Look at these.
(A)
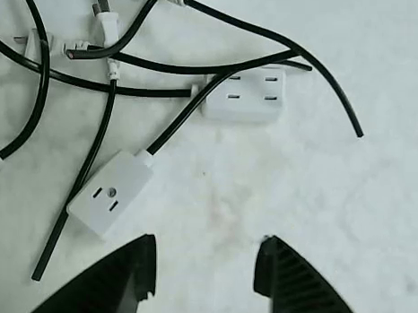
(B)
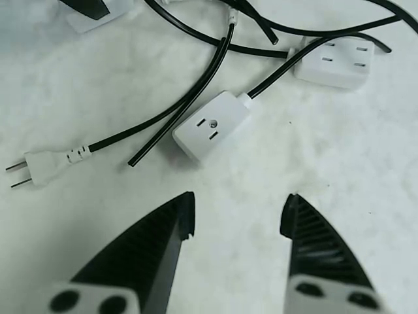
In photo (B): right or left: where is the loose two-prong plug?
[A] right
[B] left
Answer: B
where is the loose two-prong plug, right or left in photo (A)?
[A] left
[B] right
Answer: A
